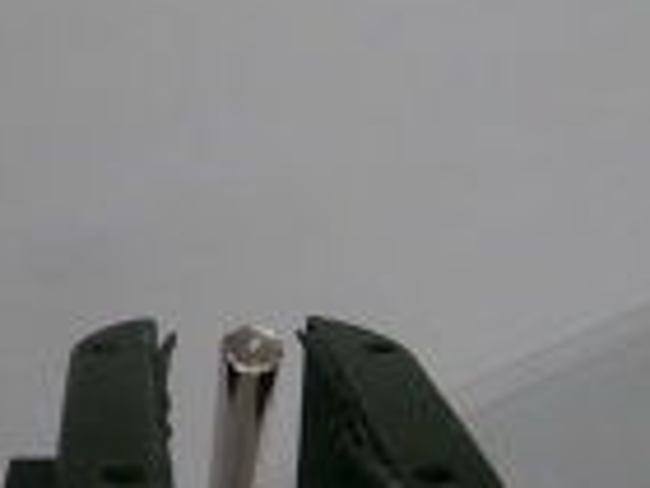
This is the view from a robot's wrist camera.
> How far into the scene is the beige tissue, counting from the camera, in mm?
not visible
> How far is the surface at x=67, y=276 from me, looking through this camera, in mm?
172
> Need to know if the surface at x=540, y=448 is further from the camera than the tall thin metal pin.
yep
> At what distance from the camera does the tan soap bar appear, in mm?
tan soap bar not visible
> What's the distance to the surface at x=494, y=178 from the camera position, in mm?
207
